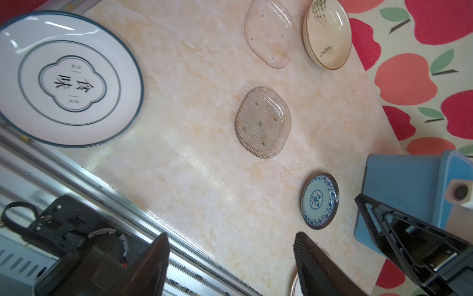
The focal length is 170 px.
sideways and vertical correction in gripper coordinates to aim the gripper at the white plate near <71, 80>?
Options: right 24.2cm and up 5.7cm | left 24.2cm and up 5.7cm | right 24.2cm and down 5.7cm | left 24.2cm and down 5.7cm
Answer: left 24.2cm and up 5.7cm
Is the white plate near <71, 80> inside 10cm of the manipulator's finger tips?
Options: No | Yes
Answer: No
